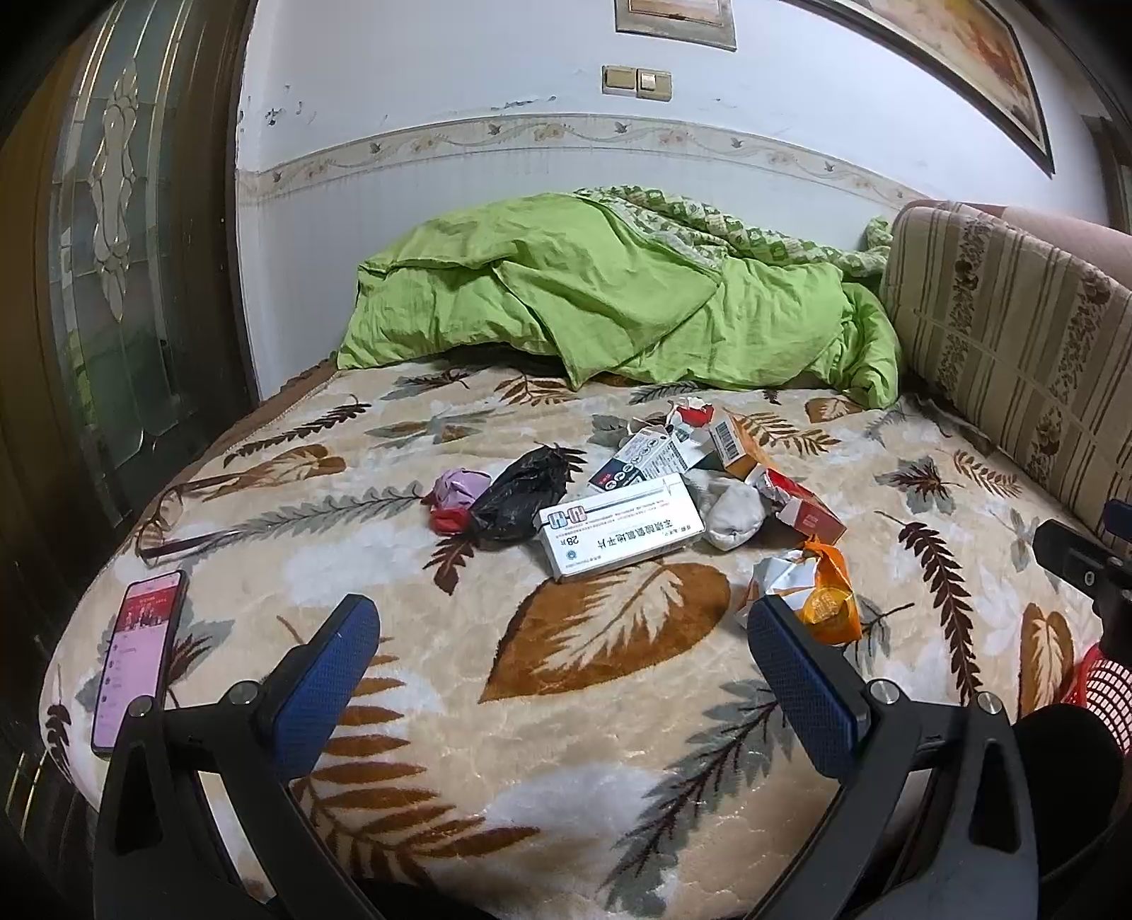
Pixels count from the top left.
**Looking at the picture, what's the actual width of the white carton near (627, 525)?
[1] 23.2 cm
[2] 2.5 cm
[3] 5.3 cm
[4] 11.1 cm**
3

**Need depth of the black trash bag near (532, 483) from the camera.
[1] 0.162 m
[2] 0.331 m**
2

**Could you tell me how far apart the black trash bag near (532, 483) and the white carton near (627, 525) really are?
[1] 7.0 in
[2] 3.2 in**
2

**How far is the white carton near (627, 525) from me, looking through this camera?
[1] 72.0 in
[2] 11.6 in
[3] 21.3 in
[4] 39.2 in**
2

